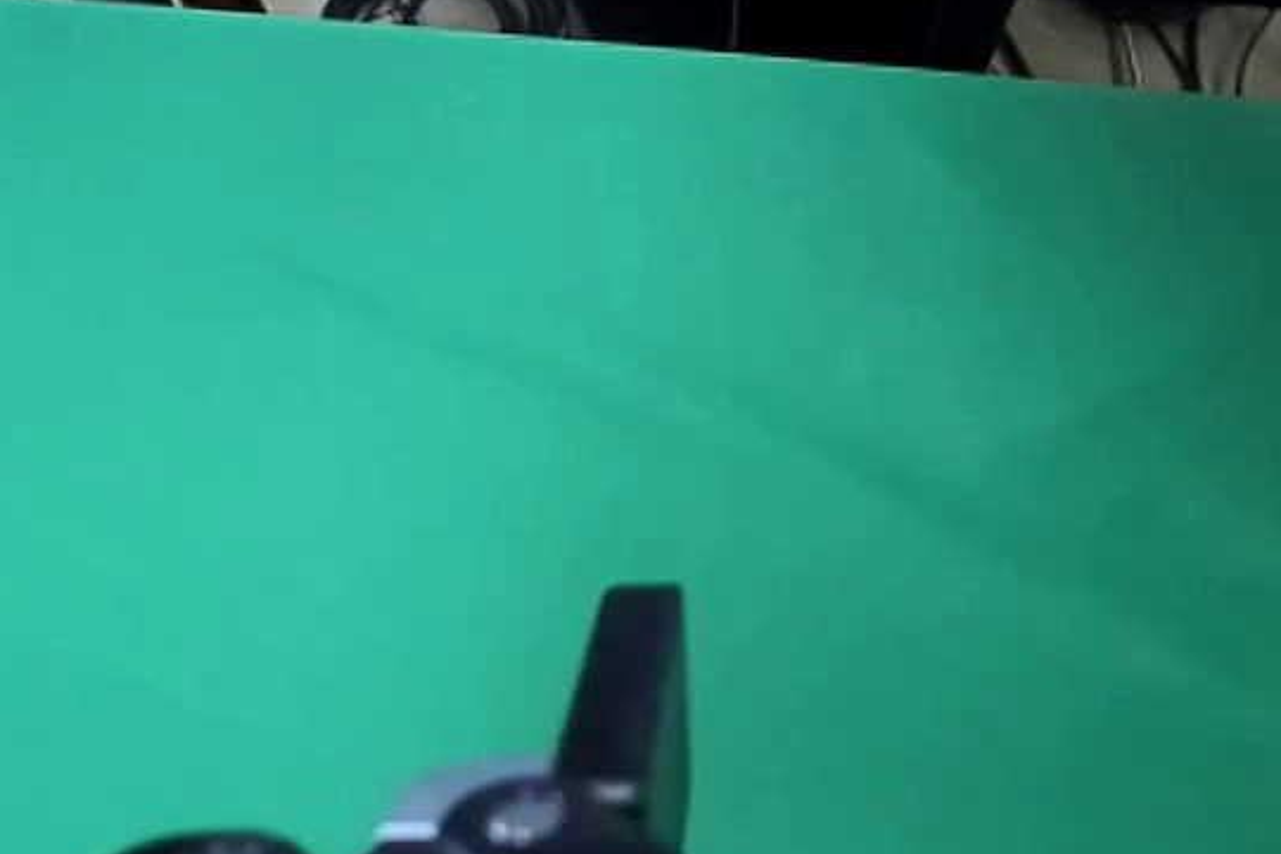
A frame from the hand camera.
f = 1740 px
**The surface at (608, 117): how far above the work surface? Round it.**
0 centimetres

